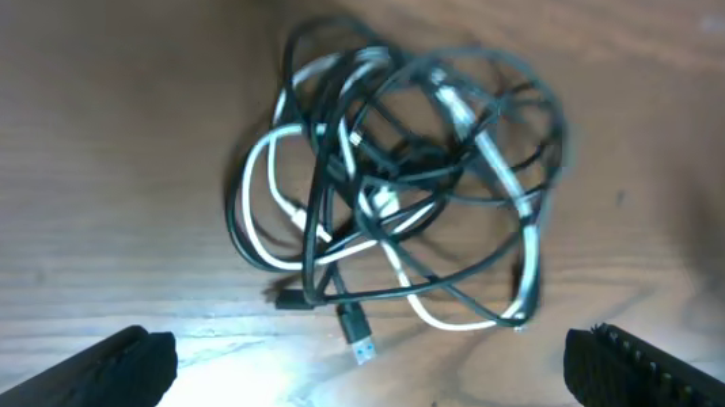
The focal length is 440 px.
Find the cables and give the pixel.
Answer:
(394, 194)

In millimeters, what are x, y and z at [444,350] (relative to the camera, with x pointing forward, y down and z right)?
(276, 92, 51)

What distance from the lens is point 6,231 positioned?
19.3 cm

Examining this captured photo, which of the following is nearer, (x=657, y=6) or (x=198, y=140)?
(x=198, y=140)

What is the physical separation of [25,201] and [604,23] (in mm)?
380

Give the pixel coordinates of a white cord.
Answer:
(247, 201)

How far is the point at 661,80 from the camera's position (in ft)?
1.139

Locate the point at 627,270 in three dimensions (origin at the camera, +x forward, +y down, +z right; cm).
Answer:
(33.4, 5.2, 20.4)

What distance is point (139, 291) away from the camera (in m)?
0.213

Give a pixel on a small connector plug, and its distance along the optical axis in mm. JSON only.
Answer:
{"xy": [356, 337], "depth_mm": 250}

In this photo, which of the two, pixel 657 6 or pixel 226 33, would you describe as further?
pixel 657 6

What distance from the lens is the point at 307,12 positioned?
240mm

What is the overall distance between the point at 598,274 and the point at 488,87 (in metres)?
0.163

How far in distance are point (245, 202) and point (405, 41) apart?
134 millimetres

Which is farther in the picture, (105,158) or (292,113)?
(292,113)

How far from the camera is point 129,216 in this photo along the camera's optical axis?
210mm

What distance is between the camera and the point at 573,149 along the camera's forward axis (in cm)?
31.2

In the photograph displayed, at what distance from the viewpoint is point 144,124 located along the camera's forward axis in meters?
0.212

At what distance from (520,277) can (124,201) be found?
0.242 m

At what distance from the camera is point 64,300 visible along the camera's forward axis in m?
0.201
